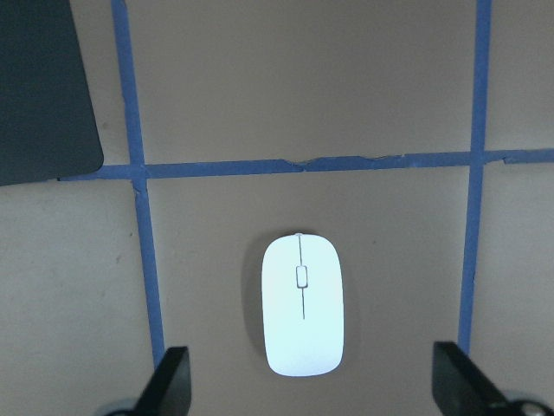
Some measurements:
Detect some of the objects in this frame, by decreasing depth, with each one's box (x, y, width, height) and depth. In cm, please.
1. white computer mouse: [261, 233, 83, 143], 28.0 cm
2. black mouse pad: [0, 0, 103, 185], 27.0 cm

